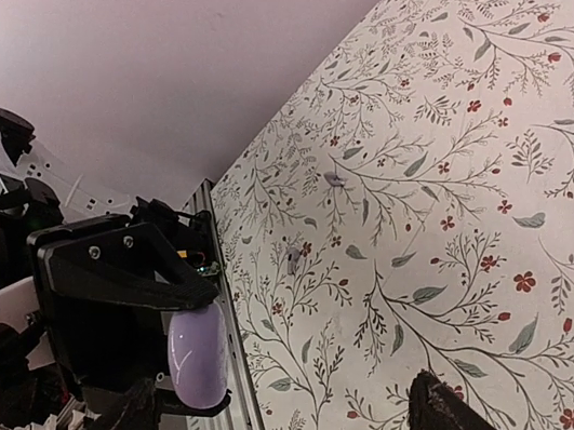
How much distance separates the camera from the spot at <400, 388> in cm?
26.0
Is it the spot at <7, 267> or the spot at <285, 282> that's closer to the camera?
spot at <7, 267>
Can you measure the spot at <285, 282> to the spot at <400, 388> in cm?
20.2
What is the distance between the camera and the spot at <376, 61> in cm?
52.4
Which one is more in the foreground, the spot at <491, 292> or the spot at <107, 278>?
spot at <107, 278>
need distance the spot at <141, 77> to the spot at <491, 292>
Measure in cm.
67.9
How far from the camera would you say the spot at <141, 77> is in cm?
64.8
